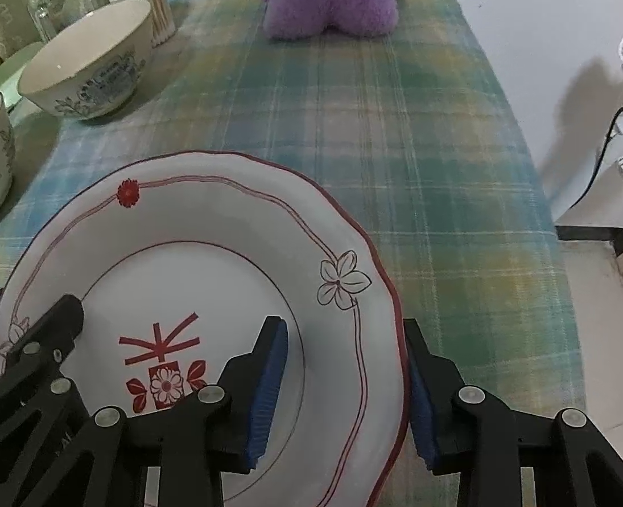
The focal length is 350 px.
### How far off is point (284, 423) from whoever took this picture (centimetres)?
12 cm

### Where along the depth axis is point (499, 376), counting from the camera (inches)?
6 in

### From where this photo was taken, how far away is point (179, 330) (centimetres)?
14 cm

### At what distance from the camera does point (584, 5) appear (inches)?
11 in

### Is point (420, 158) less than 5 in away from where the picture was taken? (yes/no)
no

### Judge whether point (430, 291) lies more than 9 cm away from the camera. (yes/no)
yes

